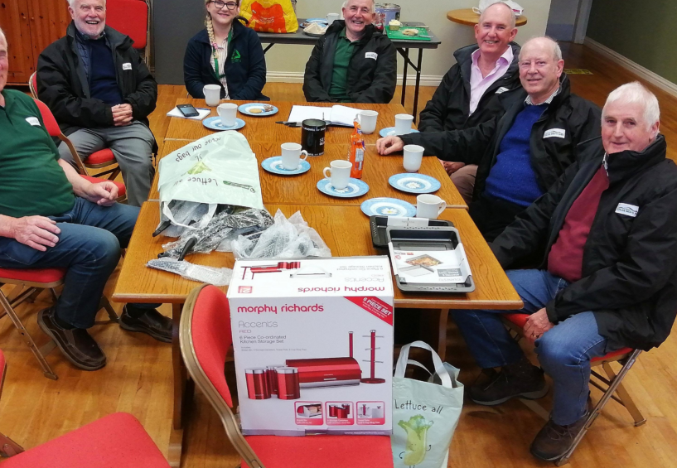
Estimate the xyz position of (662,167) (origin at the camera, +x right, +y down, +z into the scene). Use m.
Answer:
(1.03, -0.21, 2.20)

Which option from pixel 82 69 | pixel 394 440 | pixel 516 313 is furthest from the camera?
pixel 82 69

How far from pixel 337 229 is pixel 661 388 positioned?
1524 mm

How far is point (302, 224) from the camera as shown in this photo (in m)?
2.17

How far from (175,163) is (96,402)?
93cm

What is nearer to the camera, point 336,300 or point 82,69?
point 336,300

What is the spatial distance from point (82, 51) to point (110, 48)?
0.47 feet

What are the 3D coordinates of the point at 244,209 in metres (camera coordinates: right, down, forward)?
(-0.31, -0.08, 2.22)

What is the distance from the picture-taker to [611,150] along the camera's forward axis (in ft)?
7.57

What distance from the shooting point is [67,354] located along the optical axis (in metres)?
2.63

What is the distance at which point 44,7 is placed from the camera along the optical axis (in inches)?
216

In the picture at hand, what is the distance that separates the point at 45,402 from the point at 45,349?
28 centimetres

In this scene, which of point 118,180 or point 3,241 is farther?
point 118,180

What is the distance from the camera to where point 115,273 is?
331cm

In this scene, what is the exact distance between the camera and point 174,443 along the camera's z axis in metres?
2.27

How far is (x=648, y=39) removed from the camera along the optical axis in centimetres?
728

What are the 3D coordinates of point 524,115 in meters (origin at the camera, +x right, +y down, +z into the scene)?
(0.80, -0.51, 2.96)

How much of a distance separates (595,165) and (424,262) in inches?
31.9

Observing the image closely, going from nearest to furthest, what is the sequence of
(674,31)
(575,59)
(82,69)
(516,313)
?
(516,313) < (82,69) < (674,31) < (575,59)

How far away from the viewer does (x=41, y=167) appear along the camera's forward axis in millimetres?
2547

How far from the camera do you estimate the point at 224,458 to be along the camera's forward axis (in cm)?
229

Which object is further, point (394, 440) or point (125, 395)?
point (125, 395)

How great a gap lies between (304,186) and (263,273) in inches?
39.0
